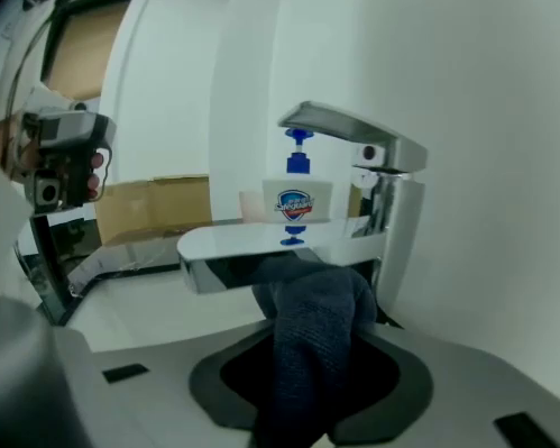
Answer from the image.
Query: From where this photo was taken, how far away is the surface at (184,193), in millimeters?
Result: 801 millimeters
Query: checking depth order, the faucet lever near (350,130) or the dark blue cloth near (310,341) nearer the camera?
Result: the dark blue cloth
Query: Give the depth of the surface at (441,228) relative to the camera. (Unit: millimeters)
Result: 115 millimeters
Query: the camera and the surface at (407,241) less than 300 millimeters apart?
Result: yes
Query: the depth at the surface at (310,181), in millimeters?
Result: 191 millimeters
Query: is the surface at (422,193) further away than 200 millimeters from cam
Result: no
